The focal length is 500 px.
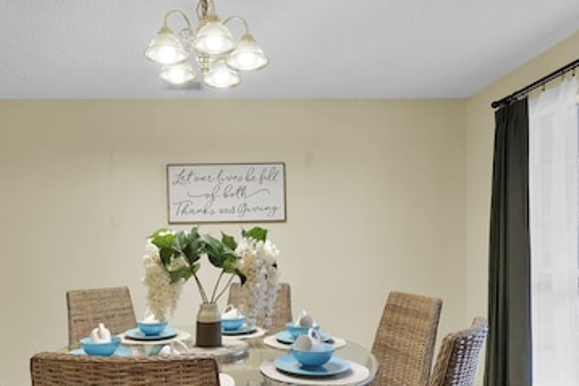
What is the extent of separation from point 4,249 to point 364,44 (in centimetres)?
304

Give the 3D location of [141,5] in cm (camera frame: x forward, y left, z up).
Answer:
(248, 74, 91)

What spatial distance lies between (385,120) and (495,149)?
898mm

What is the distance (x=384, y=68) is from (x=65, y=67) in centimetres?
212

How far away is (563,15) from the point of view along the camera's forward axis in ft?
9.66

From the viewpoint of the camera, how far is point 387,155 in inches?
166

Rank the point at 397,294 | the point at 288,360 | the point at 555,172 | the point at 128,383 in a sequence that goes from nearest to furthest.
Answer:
1. the point at 128,383
2. the point at 288,360
3. the point at 397,294
4. the point at 555,172

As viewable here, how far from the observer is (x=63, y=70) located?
3.26 metres

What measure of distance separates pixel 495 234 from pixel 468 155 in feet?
3.01

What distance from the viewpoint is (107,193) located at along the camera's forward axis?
12.6 feet

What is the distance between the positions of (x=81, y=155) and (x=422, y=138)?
2.75 meters

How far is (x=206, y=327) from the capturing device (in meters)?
2.03

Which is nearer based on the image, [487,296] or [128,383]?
[128,383]

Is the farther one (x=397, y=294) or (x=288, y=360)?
(x=397, y=294)

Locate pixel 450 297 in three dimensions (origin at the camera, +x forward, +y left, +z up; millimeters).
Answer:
(4165, -1277, -863)

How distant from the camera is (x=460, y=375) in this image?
52.7 inches

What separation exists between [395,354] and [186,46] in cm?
199

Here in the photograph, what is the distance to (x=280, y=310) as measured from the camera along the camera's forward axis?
2979mm

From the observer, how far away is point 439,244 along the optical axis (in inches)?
166

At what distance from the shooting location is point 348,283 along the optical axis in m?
4.06

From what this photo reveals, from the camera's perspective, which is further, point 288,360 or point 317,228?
point 317,228

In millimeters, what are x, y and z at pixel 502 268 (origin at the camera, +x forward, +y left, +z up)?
(3474, -1381, -518)

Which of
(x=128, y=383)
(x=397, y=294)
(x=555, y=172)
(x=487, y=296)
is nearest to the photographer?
(x=128, y=383)
